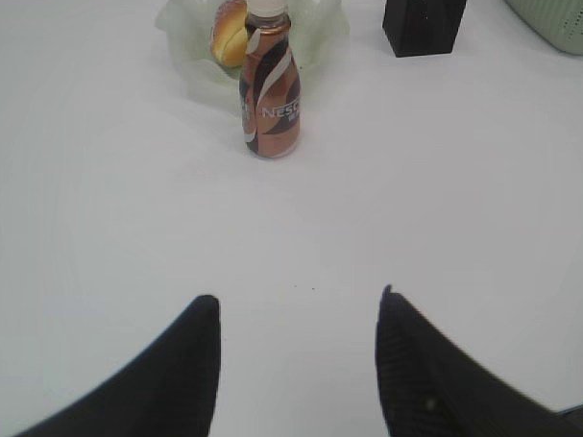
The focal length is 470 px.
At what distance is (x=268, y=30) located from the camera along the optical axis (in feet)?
1.242

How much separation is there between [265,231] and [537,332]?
0.765 feet

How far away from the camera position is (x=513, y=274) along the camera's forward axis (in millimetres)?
403

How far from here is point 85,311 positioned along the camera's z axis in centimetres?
38.3

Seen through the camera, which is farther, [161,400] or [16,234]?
[16,234]

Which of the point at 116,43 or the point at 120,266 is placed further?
the point at 116,43

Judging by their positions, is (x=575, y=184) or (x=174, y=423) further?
(x=575, y=184)

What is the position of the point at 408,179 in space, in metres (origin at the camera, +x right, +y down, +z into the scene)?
(0.115, -0.039, 0.465)

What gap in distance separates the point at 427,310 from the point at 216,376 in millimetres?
299

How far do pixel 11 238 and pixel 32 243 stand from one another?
2.1 cm

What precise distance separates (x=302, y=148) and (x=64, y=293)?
0.258 m

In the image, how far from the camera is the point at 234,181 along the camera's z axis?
0.464 meters

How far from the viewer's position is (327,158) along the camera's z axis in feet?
1.579

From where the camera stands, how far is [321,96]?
54.0cm

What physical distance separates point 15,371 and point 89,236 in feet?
0.400

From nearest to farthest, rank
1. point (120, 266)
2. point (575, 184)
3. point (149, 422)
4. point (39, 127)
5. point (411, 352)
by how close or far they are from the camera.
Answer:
point (149, 422) → point (411, 352) → point (120, 266) → point (575, 184) → point (39, 127)

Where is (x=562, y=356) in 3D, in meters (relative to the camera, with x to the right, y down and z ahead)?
(0.203, 0.103, 0.362)

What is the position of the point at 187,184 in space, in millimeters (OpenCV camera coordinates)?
(-102, -33, 462)

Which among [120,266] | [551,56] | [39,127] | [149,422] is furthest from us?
[551,56]

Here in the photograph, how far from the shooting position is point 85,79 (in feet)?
1.836

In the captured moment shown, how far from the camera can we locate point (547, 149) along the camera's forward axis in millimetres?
488

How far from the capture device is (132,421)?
0.225 feet

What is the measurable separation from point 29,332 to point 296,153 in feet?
0.933
